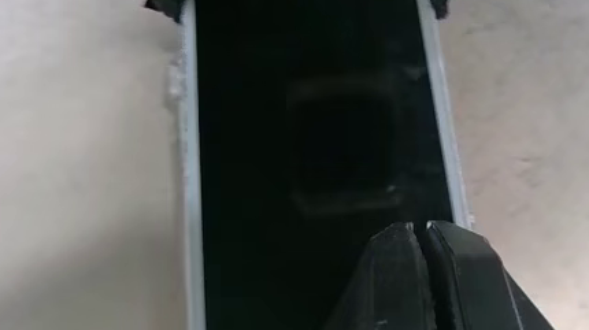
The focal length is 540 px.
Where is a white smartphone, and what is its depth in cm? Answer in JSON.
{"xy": [321, 144], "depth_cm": 10.6}
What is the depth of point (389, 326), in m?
0.07
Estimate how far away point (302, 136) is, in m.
0.11
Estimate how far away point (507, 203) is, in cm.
11.8
